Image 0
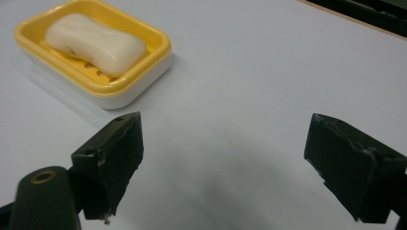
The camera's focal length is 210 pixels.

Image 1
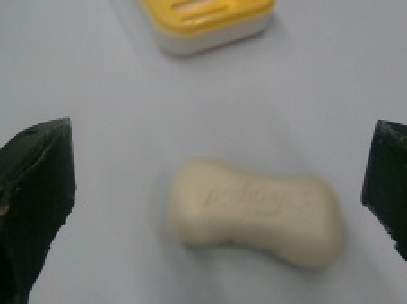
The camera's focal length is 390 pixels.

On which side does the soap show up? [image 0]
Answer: left
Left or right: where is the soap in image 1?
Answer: right
